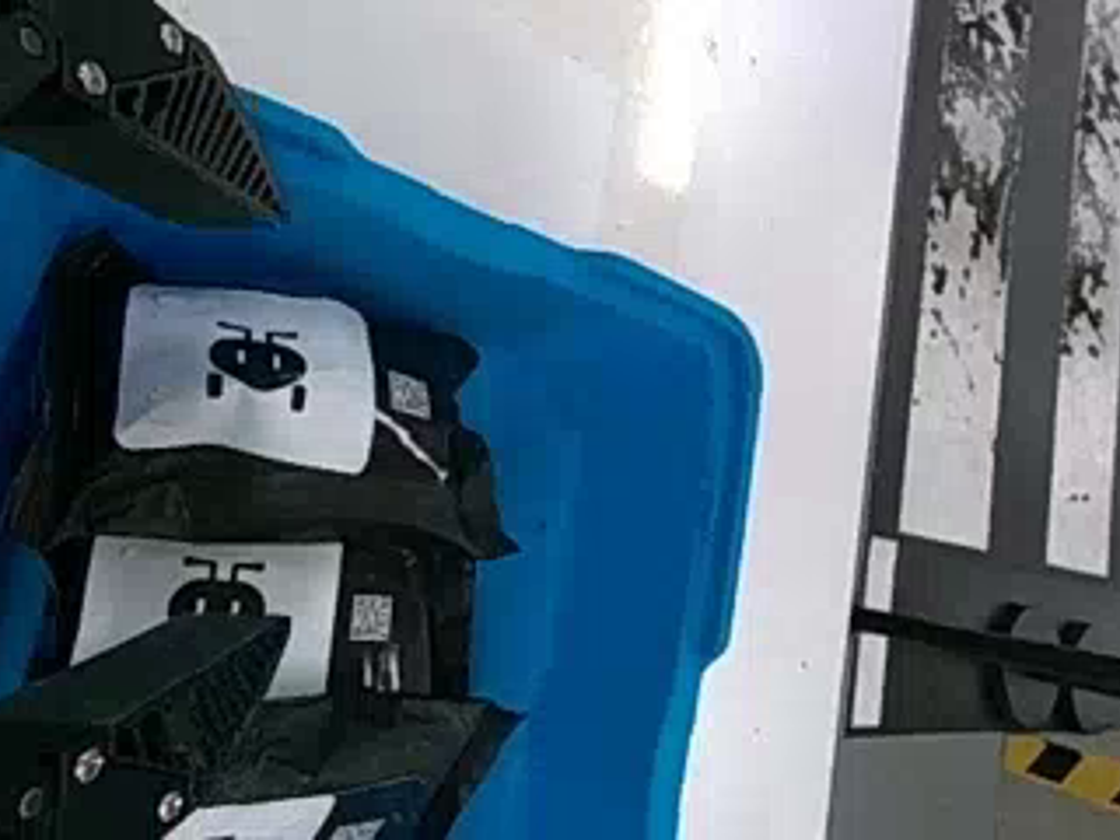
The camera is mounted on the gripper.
Edge to edge, how wide is the white label located at 243,376? No need to be exact. Answer: Approximately 63 mm
What's the straight distance from the bin located at 610,393 over to the white label located at 243,376? No need to be exact. Answer: Approximately 146 mm
